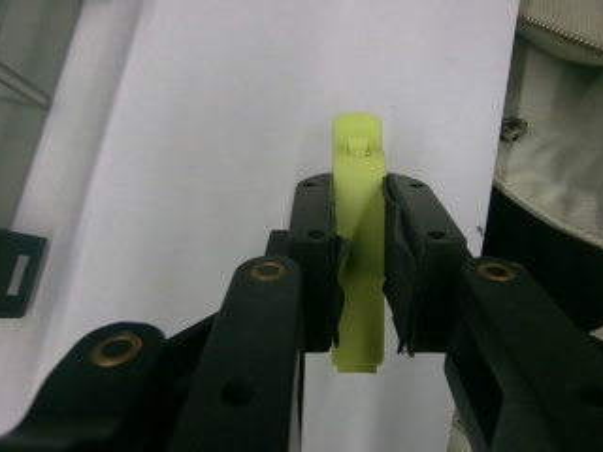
Operator: What depth would a depth sensor at the camera report for the point at (210, 112) (centimeters)?
Robot: 15.1cm
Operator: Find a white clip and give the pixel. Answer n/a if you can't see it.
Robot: n/a
Operator: Where in the image can you see the yellow-green clip? Answer n/a if you can't see it.
Robot: (358, 189)
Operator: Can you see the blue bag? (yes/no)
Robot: no
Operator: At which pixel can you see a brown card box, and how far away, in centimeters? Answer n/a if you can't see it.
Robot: n/a
